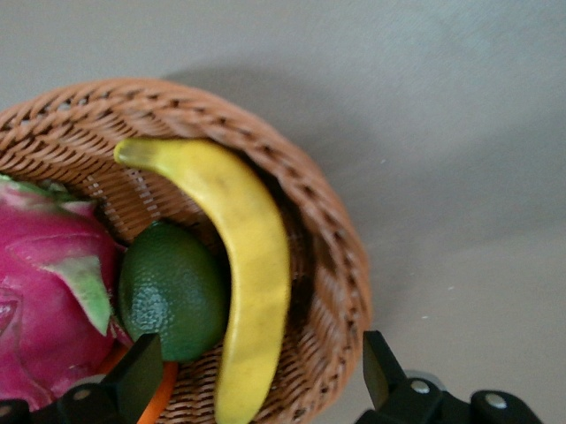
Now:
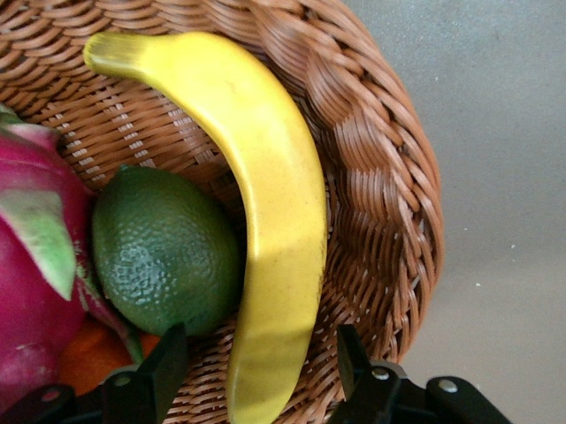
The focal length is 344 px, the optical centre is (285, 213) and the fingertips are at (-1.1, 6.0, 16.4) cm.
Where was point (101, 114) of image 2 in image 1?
[126, 184]
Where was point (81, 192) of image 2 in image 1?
[112, 247]
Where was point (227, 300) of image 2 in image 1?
[215, 333]
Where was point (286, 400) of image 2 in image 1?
[259, 407]
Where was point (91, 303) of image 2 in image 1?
[119, 333]
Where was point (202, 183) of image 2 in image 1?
[203, 237]
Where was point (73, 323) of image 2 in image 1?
[106, 349]
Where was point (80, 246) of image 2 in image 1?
[112, 292]
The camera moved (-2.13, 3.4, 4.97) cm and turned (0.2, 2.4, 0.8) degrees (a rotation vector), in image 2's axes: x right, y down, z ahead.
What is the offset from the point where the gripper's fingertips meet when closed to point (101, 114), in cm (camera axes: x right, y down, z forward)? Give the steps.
Match in image 1: (126, 184)
Lens distortion: small
Without the rotation = (126, 184) rotated by (-0.2, -2.4, -0.8) degrees = (108, 187)
Shift in y = 187 - 114 = 73 px
Pixels from centre = 187 - 213 = -26 px
Depth = (focal length * move down - pixels from centre * move ahead) / shift = (344 * 3.4 - (-26) * 4.97) / 73 = (1169.6 - (-129.22)) / 73 = 1298.82 / 73 = 17.8 cm
Right of the camera = (x - centre x) * depth / focal length = (101 - 285) * 17.8 / 344 = -9.5 cm
Down from the camera = (y - centre y) * depth / focal length = (114 - 213) * 17.8 / 344 = -5.1 cm
Offset = (right, down, depth) - fingertips = (-9.5, -5.1, 17.8) - (-1.1, 6.0, 16.4) = (-8.4, -11.1, 1.4) cm
Would the fingertips close on that exact spot? no
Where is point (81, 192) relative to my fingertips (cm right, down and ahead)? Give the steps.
Match in image 1: (112, 247)
Lens distortion: small
Without the rotation = (112, 247) rotated by (-0.2, -2.4, -0.8) degrees = (94, 252)
Shift in y = 252 - 192 = 60 px
Pixels from centre = 252 - 213 = 39 px
Depth = (focal length * move down - pixels from centre * move ahead) / shift = (344 * 3.4 - 39 * 4.97) / 60 = (1169.6 - 193.83) / 60 = 975.77 / 60 = 16.3 cm
Right of the camera = (x - centre x) * depth / focal length = (81 - 285) * 16.3 / 344 = -9.7 cm
Down from the camera = (y - centre y) * depth / focal length = (192 - 213) * 16.3 / 344 = -1.0 cm
Offset = (right, down, depth) - fingertips = (-9.7, -1.0, 16.3) - (-1.1, 6.0, 16.4) = (-8.6, -7.0, -0.1) cm
Would the fingertips close on that exact spot? no
